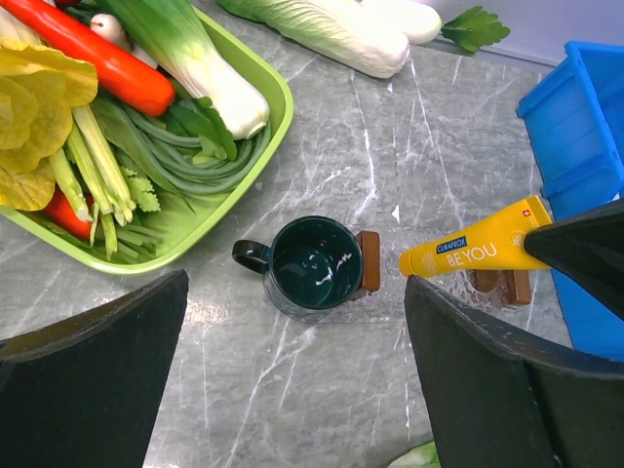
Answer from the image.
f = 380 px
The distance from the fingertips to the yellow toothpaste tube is six inches.
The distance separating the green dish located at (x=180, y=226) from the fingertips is twelve inches.
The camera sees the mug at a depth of seventeen inches.
